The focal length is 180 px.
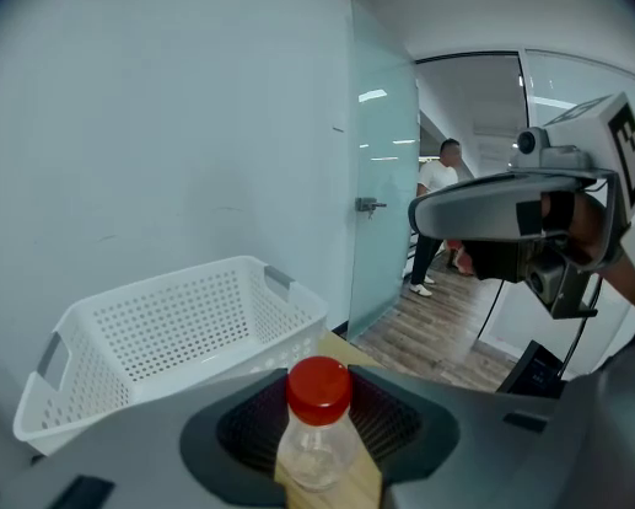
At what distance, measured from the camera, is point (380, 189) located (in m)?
1.172

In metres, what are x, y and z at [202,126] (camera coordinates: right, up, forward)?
(-0.396, 0.457, 0.526)

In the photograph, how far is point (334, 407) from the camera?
7.7 centimetres

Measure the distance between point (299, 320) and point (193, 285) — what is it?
209mm

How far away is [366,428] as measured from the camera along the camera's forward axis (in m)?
0.071

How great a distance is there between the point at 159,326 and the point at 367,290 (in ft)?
4.203

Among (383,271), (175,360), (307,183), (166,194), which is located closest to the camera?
(175,360)

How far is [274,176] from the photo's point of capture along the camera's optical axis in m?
0.766

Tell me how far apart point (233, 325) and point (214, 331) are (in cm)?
4.5

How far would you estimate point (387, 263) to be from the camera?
146.9 centimetres

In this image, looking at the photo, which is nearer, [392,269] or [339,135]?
[339,135]

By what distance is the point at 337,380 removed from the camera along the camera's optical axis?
0.289 feet

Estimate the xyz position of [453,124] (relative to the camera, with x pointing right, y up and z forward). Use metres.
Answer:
(2.605, 2.594, 2.778)

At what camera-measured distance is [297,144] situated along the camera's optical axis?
0.797m

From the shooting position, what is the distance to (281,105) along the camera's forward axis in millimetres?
693

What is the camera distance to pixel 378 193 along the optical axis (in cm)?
117.3

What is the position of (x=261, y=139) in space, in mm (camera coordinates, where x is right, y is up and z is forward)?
(-225, 469, 683)

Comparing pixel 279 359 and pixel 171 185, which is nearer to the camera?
pixel 279 359

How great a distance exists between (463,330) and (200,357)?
213.3 centimetres

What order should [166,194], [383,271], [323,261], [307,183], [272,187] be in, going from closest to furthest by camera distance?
[166,194]
[272,187]
[307,183]
[323,261]
[383,271]

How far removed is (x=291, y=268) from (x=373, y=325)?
108.3cm

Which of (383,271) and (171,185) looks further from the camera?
(383,271)

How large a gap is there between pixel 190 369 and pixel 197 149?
0.669 m
